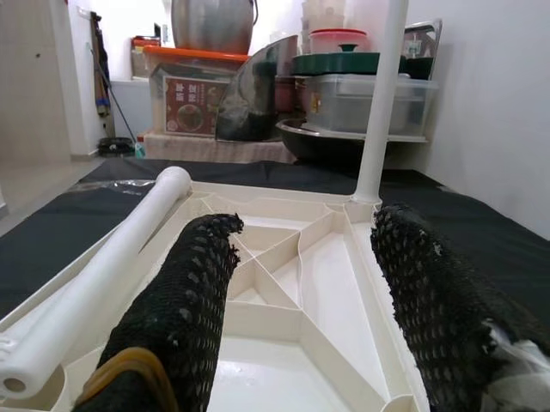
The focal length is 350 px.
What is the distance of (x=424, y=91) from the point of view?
2.592 ft

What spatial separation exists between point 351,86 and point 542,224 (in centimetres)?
45.8

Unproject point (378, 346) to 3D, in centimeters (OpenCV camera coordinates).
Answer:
(8.8, 12.1, 29.5)

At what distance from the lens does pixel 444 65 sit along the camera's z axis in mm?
780

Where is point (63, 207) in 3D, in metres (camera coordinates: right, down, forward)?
(-0.312, 0.005, 0.512)

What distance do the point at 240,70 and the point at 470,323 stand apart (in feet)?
3.570

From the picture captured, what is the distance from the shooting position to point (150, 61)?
1027 mm

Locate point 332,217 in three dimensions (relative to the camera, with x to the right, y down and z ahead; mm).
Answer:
(85, 20, 512)

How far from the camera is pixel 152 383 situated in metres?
0.060

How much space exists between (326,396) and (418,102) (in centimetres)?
73.0

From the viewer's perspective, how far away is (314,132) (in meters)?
0.841

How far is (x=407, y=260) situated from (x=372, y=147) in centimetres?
49.2

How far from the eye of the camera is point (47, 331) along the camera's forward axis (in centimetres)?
21.7

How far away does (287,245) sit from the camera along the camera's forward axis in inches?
16.37

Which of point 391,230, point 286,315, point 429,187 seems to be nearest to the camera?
point 391,230

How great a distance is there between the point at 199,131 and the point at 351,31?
0.574 m

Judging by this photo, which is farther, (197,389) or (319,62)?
(319,62)

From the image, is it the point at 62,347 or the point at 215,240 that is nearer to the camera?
the point at 215,240

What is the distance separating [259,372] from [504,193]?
1.912ft

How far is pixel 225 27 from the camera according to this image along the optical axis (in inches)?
41.56

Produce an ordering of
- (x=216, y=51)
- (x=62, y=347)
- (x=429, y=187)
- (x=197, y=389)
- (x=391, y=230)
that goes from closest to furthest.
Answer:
1. (x=197, y=389)
2. (x=391, y=230)
3. (x=62, y=347)
4. (x=429, y=187)
5. (x=216, y=51)

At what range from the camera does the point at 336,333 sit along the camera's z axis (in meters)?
0.313

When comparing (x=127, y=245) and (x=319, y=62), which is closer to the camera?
(x=127, y=245)
